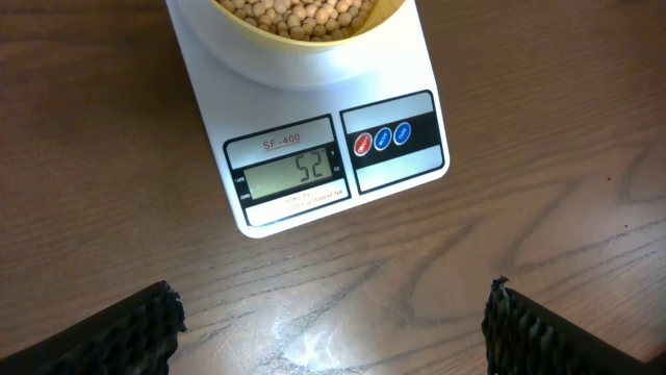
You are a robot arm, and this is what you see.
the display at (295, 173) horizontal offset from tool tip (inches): left: 1.0
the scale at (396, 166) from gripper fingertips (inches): 5.8
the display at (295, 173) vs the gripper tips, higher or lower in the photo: higher
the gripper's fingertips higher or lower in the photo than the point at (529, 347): higher
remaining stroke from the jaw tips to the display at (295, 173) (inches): 4.7
